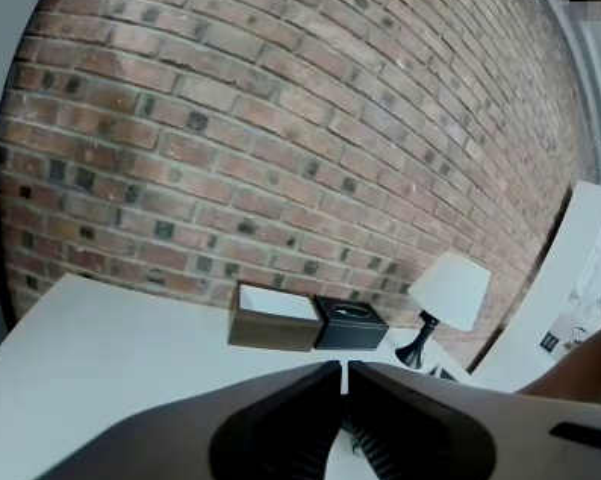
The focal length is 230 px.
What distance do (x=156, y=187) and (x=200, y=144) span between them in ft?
0.42

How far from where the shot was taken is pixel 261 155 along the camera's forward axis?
483 millimetres

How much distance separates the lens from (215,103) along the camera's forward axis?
423 mm

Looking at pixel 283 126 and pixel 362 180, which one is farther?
pixel 362 180

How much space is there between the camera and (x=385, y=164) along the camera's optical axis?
1.822 feet

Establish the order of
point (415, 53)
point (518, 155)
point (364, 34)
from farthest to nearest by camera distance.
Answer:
1. point (518, 155)
2. point (415, 53)
3. point (364, 34)

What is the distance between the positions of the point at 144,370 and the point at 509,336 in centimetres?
176.5

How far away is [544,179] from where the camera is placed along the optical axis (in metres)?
0.77

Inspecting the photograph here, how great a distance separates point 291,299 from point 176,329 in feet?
0.92

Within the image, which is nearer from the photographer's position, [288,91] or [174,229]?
[288,91]

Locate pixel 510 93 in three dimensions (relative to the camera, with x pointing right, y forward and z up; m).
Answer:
(0.764, 0.550, 0.576)

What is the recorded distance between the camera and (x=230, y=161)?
1.552 feet

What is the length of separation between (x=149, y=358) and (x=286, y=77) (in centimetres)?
61.1

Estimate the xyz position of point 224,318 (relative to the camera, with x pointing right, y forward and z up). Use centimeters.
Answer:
(-19.3, 55.2, -19.5)

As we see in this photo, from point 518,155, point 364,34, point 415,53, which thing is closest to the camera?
point 364,34

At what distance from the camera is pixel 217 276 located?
55.5cm

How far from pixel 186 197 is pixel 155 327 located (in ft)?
0.93

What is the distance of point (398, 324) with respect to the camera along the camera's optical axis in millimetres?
809

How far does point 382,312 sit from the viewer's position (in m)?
0.76

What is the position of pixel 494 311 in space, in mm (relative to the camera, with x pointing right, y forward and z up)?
(1176, 1056, -444)

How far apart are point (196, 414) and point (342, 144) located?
1.800 feet

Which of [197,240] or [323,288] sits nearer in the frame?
[197,240]

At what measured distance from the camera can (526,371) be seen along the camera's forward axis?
0.85 meters
